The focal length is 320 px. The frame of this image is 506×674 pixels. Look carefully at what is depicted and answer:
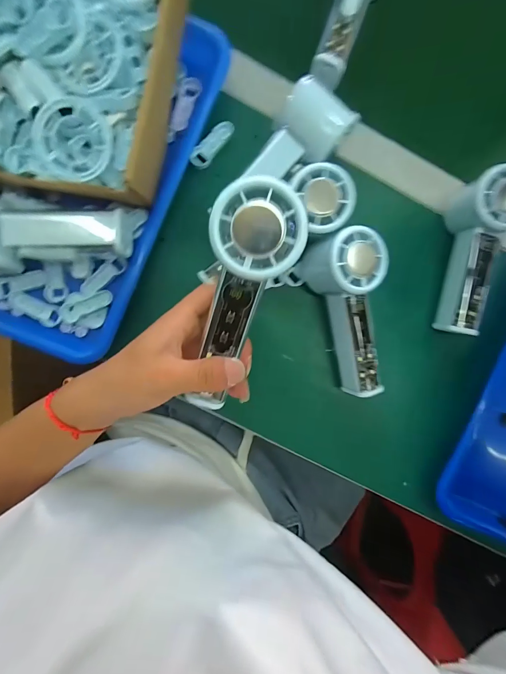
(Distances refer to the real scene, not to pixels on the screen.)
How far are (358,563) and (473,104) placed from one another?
3.643 ft

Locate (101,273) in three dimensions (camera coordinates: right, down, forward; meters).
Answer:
(-0.149, -0.062, 0.317)

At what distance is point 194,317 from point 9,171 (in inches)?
7.60

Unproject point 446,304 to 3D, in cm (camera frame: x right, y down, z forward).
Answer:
(19.6, -3.3, 32.6)

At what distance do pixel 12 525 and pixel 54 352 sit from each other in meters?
0.140

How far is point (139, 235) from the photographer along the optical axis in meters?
0.307

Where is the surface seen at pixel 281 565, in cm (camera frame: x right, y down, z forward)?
(2.2, 17.9, 25.4)

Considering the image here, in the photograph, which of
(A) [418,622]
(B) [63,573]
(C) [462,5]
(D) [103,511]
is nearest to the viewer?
(B) [63,573]

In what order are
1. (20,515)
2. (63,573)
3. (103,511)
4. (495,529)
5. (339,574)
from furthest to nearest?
(495,529), (339,574), (103,511), (20,515), (63,573)

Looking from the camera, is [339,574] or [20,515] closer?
[20,515]

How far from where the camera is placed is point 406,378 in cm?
36.6

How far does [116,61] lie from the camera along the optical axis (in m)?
0.245

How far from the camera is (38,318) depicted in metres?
0.315

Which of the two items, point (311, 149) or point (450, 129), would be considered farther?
point (450, 129)

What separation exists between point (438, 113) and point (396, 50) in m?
0.116

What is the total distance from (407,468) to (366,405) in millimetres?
77

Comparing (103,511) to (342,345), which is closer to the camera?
(103,511)

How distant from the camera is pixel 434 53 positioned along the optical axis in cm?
47.8

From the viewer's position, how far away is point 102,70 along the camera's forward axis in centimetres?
24.6

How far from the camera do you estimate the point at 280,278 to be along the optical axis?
1.089 ft

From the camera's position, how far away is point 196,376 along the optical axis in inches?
8.26

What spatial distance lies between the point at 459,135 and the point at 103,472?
659 mm

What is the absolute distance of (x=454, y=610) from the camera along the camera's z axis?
59.8 cm
